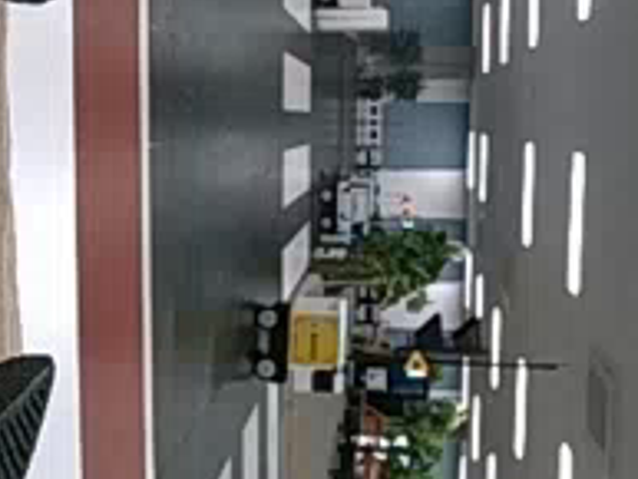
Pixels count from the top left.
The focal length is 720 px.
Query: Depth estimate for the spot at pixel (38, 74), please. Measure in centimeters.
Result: 56.0 centimeters.
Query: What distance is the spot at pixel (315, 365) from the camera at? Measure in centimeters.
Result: The depth is 547.8 centimeters.
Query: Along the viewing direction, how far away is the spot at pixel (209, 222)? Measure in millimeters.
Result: The spot at pixel (209, 222) sits about 4278 millimeters away.
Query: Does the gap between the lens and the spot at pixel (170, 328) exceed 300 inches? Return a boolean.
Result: false
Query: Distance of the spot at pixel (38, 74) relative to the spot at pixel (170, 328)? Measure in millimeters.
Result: Around 3143 millimeters.
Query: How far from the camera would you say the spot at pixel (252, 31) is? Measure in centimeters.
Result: 516.0 centimeters or so.
